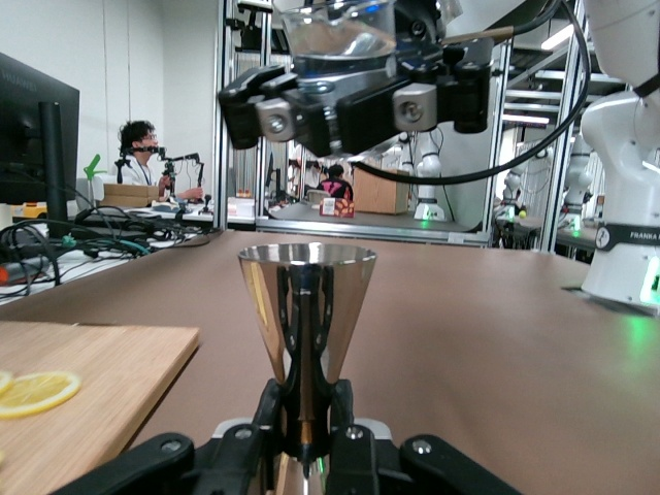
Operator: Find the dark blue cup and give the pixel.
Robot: Dark blue cup not found
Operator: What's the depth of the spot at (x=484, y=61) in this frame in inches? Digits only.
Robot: 9.7
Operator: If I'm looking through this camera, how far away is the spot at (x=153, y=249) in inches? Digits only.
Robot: 39.8
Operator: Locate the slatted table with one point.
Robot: No slatted table in view
